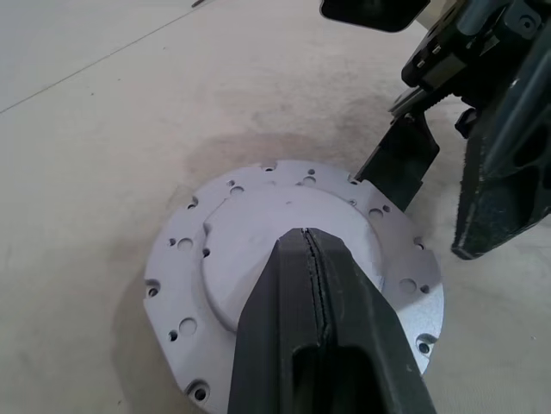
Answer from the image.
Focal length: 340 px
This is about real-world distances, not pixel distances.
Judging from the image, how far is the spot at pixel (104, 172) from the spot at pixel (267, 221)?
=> Around 116 millimetres, point to point.
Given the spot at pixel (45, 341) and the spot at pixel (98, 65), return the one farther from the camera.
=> Farther: the spot at pixel (98, 65)
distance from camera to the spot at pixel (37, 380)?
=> I'd say 117 millimetres.
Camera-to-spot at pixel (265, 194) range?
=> The depth is 133 millimetres.
